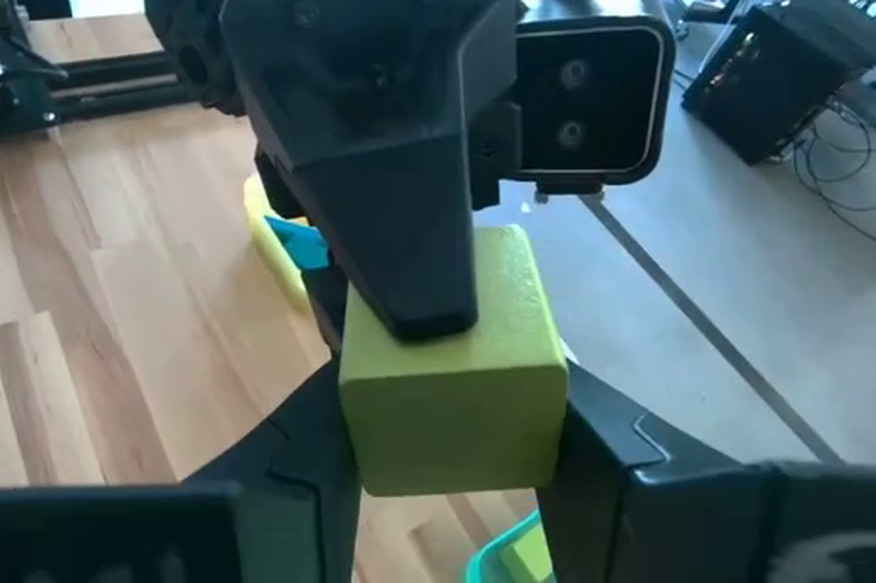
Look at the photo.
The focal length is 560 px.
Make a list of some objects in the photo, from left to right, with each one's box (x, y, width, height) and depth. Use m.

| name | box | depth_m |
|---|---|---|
| blue object | [266, 216, 63, 55] | 0.525 |
| black box | [684, 7, 183, 158] | 2.309 |

